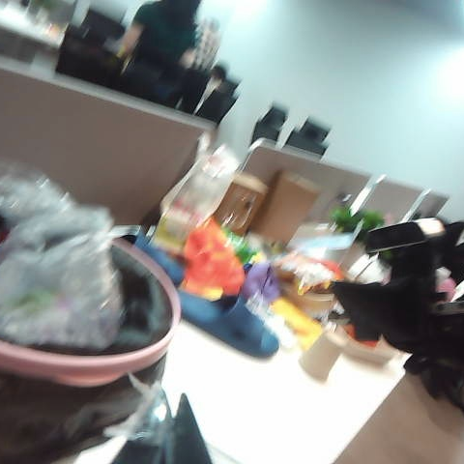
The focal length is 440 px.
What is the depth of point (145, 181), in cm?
105.3
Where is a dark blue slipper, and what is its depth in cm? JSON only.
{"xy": [225, 318], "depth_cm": 90.0}
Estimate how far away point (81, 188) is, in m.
0.921
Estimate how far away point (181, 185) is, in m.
1.074
